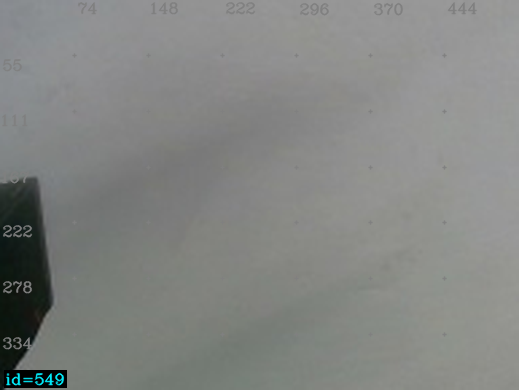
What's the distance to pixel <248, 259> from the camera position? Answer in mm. The camera is 177 mm from pixel <248, 259>.
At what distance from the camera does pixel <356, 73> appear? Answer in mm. Roughly 168 mm.
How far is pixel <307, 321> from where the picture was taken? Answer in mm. Approximately 185 mm.
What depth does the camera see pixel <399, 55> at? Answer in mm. It's 169 mm away.
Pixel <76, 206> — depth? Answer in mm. I'd say 164 mm.
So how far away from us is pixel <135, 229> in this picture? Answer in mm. Pixel <135, 229> sits about 169 mm away.
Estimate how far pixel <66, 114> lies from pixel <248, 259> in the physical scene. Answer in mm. Around 67 mm, point to point.
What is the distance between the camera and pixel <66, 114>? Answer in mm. The depth is 157 mm.
